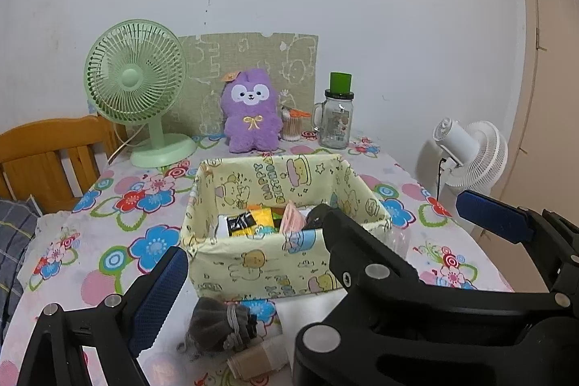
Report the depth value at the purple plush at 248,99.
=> It's about 0.557 m away.
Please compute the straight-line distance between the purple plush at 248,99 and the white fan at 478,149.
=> My estimate is 0.727 m.
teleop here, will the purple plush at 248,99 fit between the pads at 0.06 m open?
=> no
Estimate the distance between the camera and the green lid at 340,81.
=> The camera is 0.535 m from the green lid at 340,81.
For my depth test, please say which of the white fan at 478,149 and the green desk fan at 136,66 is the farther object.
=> The white fan is further.
